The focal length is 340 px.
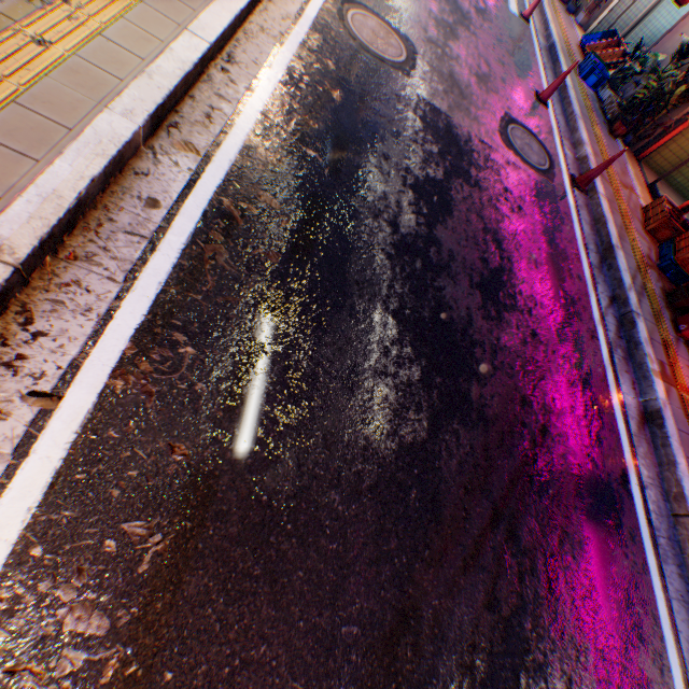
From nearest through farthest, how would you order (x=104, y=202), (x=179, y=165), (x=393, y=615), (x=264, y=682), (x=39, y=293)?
(x=264, y=682), (x=39, y=293), (x=393, y=615), (x=104, y=202), (x=179, y=165)

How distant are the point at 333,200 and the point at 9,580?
3402mm

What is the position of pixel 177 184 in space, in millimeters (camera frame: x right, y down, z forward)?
(-1299, -1241, 2674)

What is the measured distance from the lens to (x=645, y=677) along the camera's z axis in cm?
288

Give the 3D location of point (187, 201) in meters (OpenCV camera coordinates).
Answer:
(-1.21, -1.11, 2.67)

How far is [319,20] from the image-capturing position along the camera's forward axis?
467 centimetres

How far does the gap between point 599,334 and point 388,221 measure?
3.49m

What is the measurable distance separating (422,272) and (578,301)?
2.83m

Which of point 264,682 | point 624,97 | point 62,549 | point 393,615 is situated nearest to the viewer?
point 62,549

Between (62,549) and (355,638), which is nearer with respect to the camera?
(62,549)

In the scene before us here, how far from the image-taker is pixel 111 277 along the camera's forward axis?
2.20 m

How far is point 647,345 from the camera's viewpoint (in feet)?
16.0

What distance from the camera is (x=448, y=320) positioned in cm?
350

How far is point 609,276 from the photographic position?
5.59 metres

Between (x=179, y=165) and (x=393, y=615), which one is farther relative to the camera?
(x=179, y=165)

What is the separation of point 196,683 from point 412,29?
338 inches

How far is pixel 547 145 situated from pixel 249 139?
6.41 metres

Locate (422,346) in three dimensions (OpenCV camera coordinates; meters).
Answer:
(0.73, 0.02, 3.20)

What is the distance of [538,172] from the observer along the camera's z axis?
609 cm

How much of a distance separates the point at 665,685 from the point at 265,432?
4.08 m

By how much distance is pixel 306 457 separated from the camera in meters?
2.32

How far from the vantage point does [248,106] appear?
11.1ft

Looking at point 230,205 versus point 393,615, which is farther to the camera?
point 230,205
